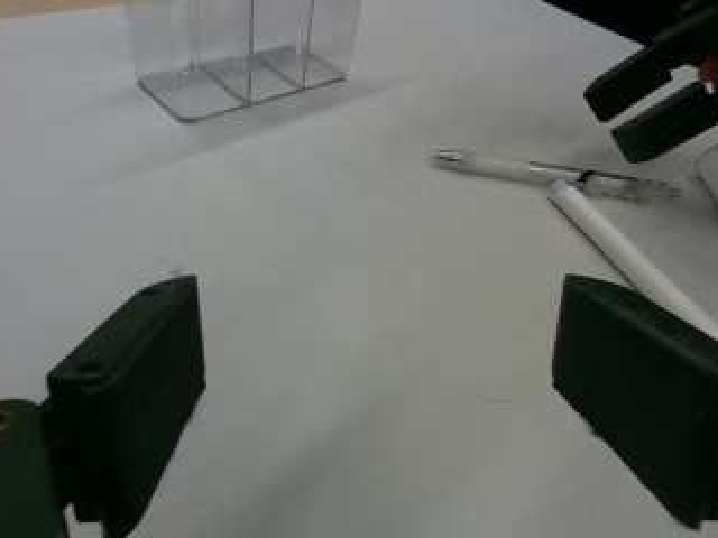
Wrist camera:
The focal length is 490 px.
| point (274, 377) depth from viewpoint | 6.6 in |
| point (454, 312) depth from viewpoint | 8.0 in |
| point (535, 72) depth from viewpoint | 15.7 in |
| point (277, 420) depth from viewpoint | 6.2 in |
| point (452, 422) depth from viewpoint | 6.7 in |
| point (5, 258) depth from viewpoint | 7.2 in |
